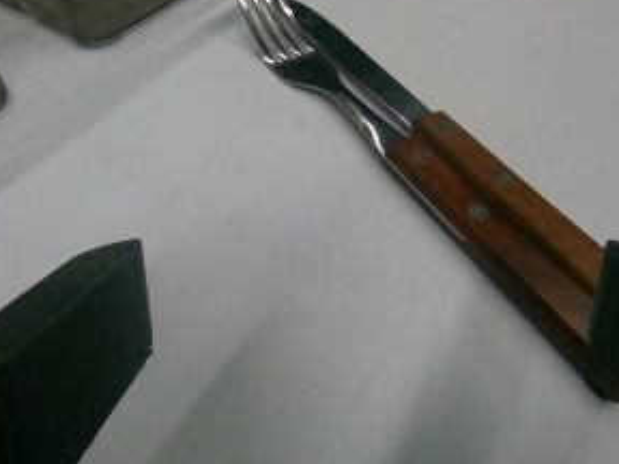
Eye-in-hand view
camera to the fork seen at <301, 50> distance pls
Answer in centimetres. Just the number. 20
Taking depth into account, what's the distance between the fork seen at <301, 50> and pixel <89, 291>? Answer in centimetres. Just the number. 15
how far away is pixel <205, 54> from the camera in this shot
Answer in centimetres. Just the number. 19
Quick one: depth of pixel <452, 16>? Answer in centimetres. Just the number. 23
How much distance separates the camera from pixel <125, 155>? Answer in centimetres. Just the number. 16
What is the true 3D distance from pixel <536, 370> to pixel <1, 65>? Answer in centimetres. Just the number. 22
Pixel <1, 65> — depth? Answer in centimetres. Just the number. 18
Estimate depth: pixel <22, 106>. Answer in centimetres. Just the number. 17
